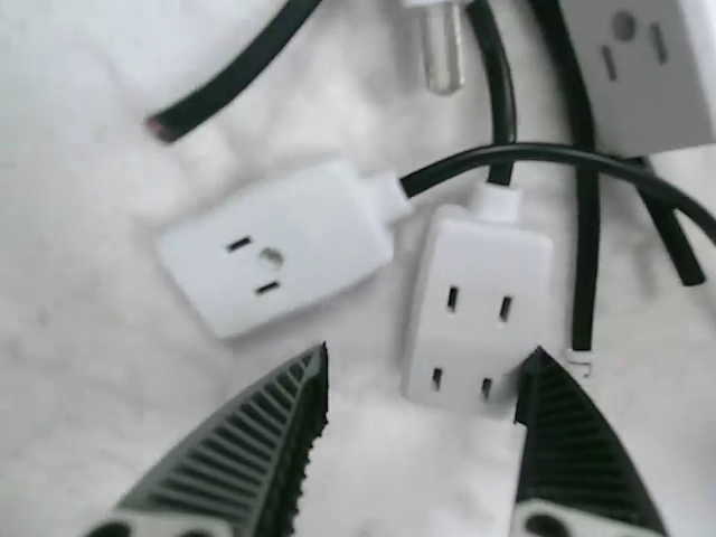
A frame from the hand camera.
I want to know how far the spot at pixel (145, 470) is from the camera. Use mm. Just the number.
169
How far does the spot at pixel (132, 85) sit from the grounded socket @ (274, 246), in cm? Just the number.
5.4
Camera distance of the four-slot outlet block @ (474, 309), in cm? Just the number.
12.3
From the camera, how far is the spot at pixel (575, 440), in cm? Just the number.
9.6
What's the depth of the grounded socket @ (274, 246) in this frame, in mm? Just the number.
119
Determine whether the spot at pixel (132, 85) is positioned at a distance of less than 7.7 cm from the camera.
No
